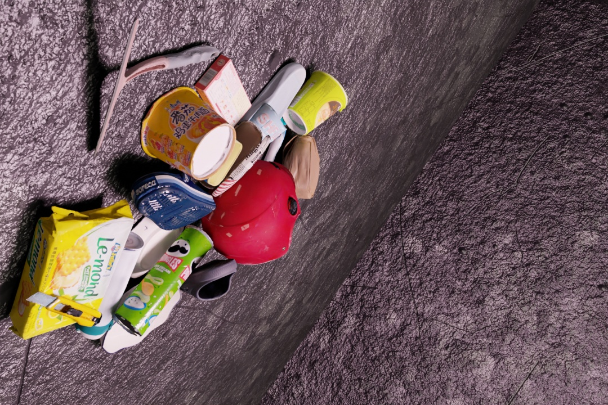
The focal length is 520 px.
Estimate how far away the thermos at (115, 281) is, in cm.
97.1
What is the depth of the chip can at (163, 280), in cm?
101.9
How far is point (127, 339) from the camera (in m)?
1.10
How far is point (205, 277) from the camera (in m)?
1.09
